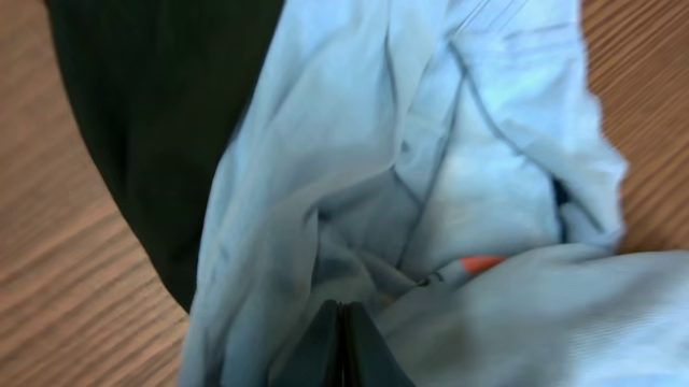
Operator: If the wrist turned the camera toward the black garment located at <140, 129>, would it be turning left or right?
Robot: left
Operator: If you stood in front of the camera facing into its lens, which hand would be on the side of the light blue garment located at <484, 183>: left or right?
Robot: left
